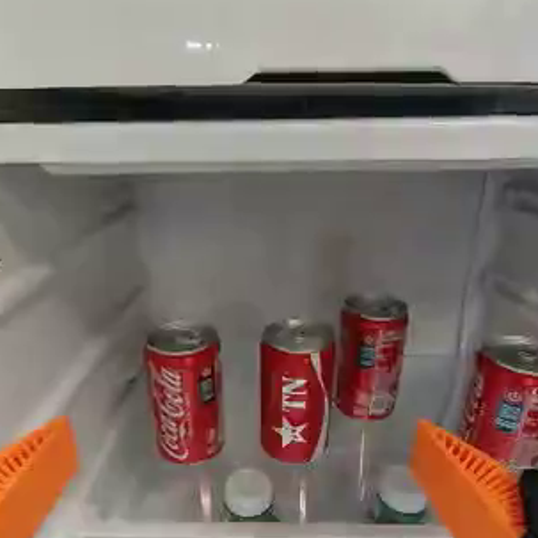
Tell me the width of the red drink can at x=297, y=350 in the real world.
0.053m

Can u tell how long the red drink can at x=297, y=350 is
0.112m

Please report the distance between the lens and the red drink can at x=297, y=350.
0.299m

